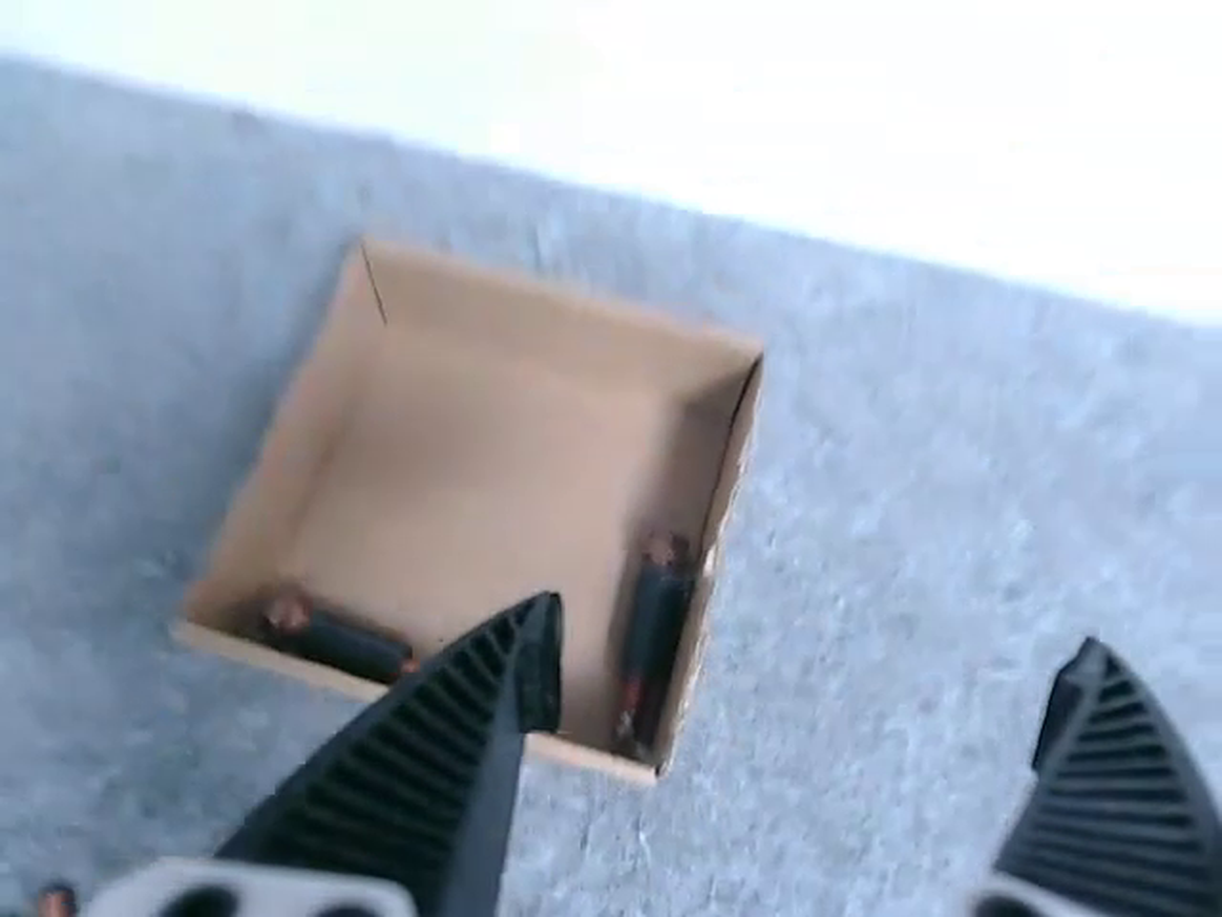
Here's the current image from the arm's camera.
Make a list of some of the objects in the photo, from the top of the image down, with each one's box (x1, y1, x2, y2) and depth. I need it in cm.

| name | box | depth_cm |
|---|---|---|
| open cardboard box | [178, 241, 762, 781] | 33.8 |
| black cylindrical battery | [615, 533, 691, 757] | 30.5 |
| black cylindrical battery | [260, 588, 416, 684] | 29.1 |

